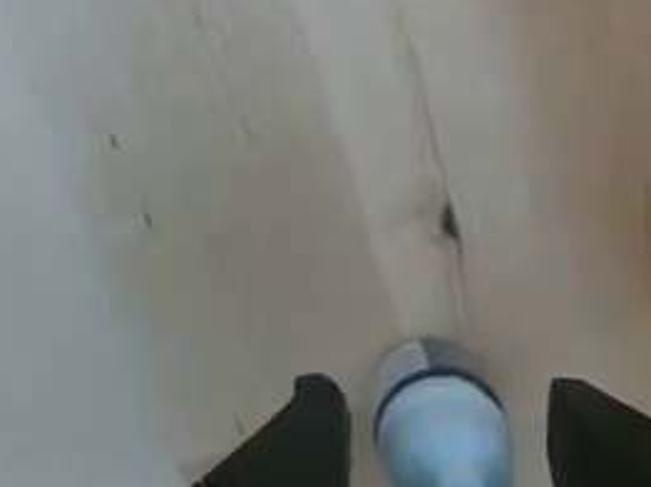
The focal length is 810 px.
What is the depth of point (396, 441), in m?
0.111
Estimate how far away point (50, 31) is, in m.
0.128
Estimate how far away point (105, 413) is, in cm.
13.5
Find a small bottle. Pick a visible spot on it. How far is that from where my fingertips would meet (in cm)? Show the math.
Where the fingertips would meet: pixel (452, 409), depth ≈ 10.9 cm
Small bottle: pixel (441, 446), depth ≈ 10.6 cm
Ahead = object depth − fingertip depth = 10.6 − 10.9 = -0.3 cm
Right of the fingertips ≈ -0.2 cm
Down from the fingertips ≈ 0.4 cm
Straight-line distance = √(ahead² + right² + down²) = √((-0.3)² + (-0.2)² + 0.4²) = 0.5 cm
